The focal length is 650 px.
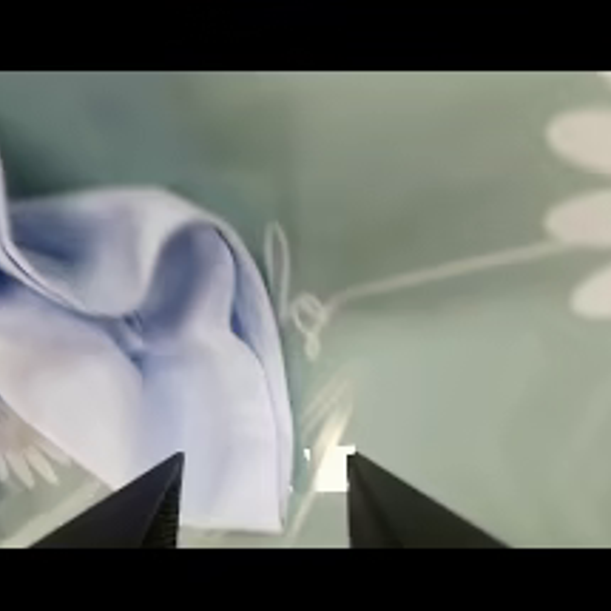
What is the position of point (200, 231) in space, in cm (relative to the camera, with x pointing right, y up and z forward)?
(-3.6, 2.5, 22.3)

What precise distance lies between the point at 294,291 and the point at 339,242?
28mm

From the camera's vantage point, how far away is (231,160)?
221 mm

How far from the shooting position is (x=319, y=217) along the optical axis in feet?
0.71

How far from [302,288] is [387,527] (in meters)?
0.10

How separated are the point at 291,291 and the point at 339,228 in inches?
1.31

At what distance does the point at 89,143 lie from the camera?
239 mm

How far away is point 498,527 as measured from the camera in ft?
0.78

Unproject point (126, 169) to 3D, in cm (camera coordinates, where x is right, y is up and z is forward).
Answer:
(-6.5, 5.0, 23.7)

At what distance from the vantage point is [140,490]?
157mm

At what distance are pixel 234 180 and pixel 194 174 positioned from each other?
15 millimetres

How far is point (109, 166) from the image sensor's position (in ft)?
0.79

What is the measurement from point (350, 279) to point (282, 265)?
0.03m

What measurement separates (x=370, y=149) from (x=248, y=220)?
5.1 centimetres

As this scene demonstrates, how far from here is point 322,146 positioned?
0.21 meters

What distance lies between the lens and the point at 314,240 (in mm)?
223

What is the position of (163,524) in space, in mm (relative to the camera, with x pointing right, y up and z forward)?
(-36, -56, 160)

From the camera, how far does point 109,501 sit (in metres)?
0.15
